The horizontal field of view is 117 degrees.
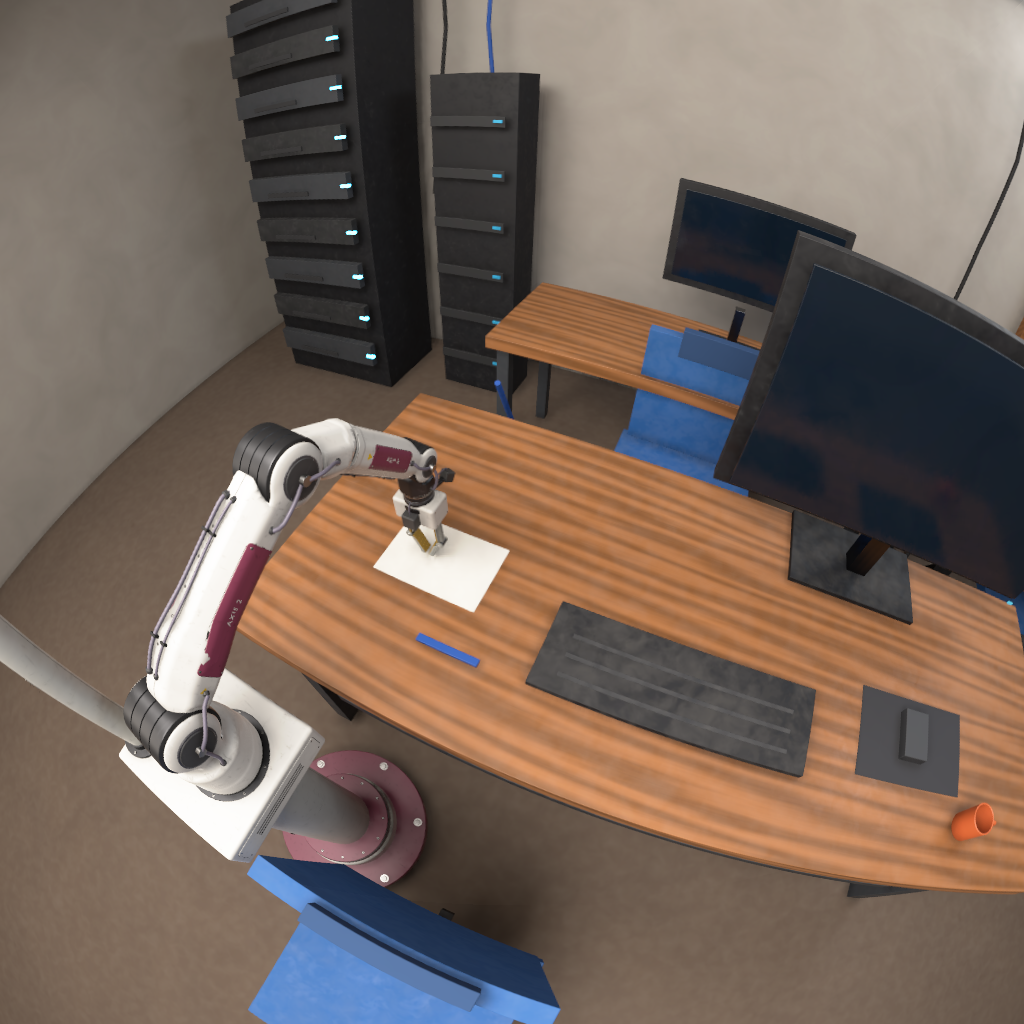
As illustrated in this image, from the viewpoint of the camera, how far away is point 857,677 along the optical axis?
91.9 centimetres

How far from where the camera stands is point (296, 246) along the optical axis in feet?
7.497

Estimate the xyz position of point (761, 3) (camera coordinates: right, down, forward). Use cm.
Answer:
(101.1, -206.1, 107.9)

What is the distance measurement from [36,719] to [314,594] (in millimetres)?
1838

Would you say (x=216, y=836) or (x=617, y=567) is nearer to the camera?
(x=216, y=836)

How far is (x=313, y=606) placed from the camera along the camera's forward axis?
3.389 ft

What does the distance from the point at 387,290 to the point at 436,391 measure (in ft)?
2.116

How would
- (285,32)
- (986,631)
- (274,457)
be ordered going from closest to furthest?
(274,457), (986,631), (285,32)

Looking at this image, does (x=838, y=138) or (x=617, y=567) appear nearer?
(x=617, y=567)

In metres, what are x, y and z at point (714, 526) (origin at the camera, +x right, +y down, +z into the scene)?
(0.516, 0.037, 1.205)

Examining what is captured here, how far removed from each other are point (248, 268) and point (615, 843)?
3.817 m

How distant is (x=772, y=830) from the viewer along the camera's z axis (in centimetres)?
72.3

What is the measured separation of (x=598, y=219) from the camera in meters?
2.175

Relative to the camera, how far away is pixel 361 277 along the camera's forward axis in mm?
2203

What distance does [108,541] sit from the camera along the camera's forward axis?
200.8cm

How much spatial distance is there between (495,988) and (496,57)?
3.068 metres

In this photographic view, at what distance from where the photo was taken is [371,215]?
2.025 metres

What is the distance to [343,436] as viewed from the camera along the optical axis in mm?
666

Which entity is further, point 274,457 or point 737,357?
point 737,357

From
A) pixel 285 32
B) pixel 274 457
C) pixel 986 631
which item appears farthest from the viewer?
pixel 285 32

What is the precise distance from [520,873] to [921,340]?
167.4 cm

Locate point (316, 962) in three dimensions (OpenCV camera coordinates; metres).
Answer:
(-0.433, 0.998, 0.728)

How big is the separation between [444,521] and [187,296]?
2682 millimetres
